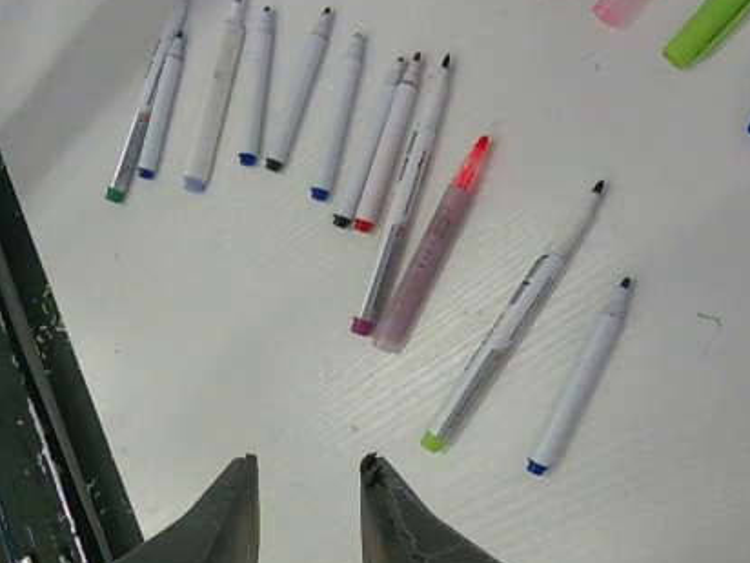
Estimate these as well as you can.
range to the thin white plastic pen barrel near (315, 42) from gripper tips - 29 centimeters.
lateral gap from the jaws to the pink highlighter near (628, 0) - 13 centimeters right.
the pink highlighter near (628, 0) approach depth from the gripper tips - 22 centimeters.
